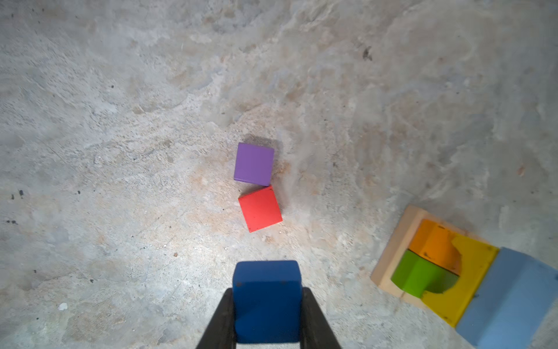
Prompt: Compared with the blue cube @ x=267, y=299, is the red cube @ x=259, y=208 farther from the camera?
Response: yes

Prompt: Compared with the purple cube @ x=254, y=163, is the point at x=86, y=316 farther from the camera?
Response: yes

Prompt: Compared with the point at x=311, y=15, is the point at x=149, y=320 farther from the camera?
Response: yes

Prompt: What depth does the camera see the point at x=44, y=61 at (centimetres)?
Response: 16.2

